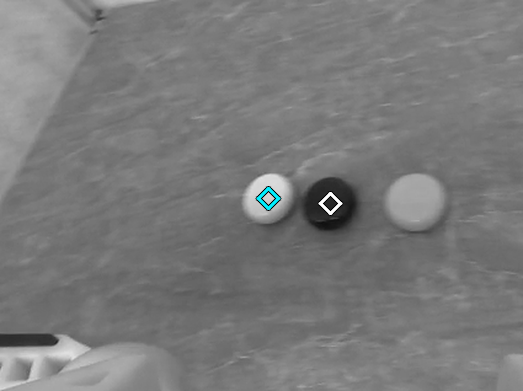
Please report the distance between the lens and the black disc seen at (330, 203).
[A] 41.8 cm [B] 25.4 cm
A
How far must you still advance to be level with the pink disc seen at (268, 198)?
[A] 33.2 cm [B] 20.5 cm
A
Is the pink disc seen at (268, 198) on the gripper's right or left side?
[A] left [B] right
A
